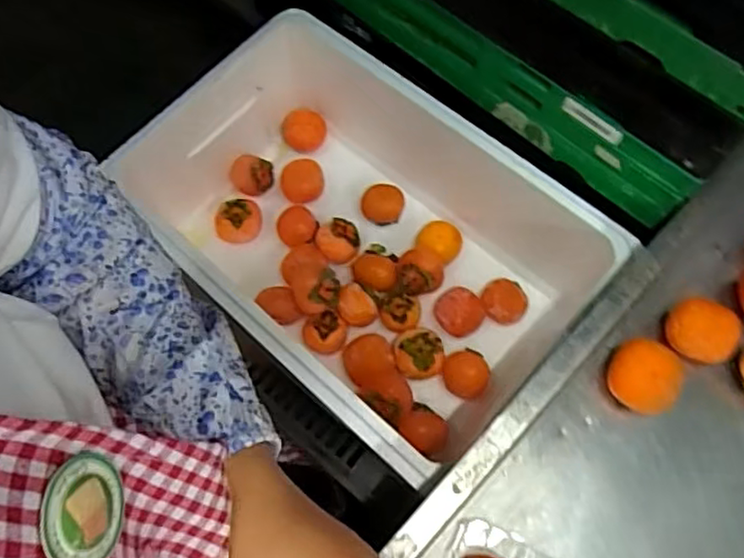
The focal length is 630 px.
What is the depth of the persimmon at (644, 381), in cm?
48.4
